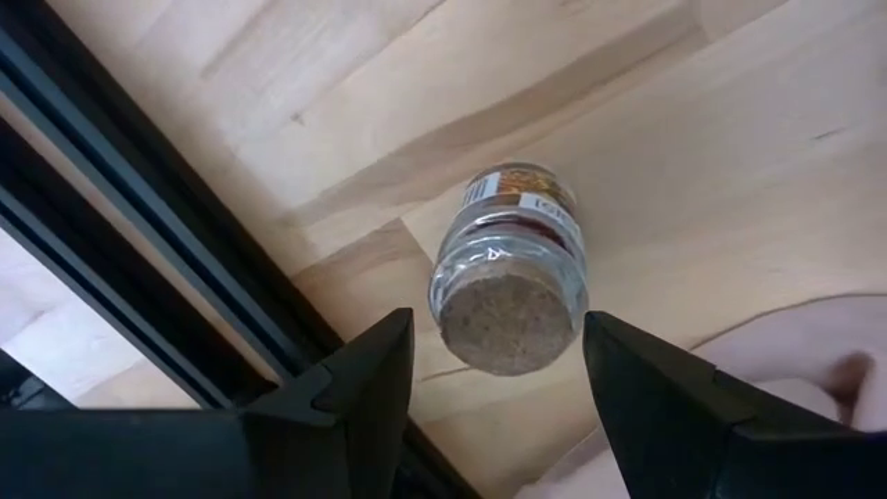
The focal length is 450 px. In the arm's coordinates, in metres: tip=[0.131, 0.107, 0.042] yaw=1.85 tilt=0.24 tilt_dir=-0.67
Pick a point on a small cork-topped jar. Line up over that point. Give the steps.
Small cork-topped jar: pixel (506, 277)
Spot straight below the gripper: (489, 332)
Error right in the image: about 0.004 m
Error up in the image: about 0.017 m
Image right, in the arm's axes = (cos(yaw), sin(yaw)) = (cos(1.85), sin(1.85)) = (-0.276, 0.961)
Image up, in the arm's axes = (-sin(yaw), cos(yaw)) = (-0.961, -0.276)
Move = error right * image right + error up * image up = 0.004 * (-0.276, 0.961) + 0.017 * (-0.961, -0.276) = (-0.017, -0.001) m
Goal = tip + move = (0.131, 0.107) + (-0.017, -0.001) = (0.114, 0.106) m
Length of the move = sqrt((-0.017)^2 + (-0.001)^2) = 0.017 m
Already lined up (within 0.02 m)? 0.017 < 0.02, so yes
